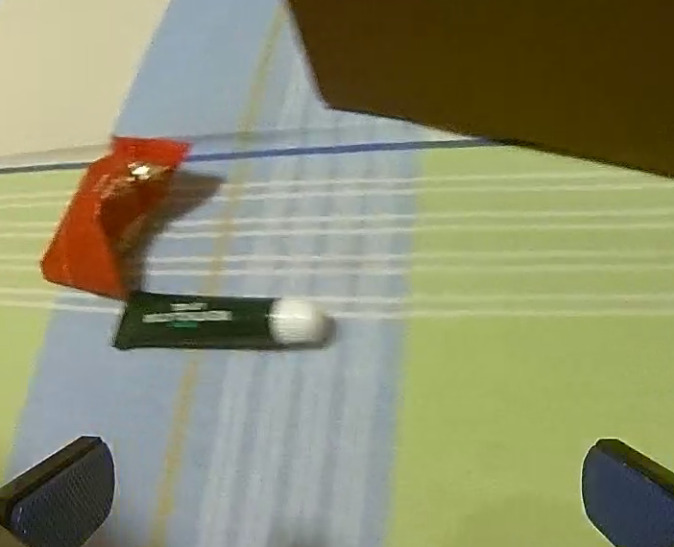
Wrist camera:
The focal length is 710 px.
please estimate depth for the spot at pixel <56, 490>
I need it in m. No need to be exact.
Estimated at 0.10 meters.
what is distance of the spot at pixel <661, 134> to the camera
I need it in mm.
Looks like 235 millimeters.
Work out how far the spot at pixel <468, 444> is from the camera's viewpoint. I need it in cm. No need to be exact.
Around 22 centimeters.
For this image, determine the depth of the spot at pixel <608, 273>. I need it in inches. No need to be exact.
9 inches.
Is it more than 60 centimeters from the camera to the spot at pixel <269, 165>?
No
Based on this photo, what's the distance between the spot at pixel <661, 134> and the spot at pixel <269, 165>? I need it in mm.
About 157 millimeters, straight-line.
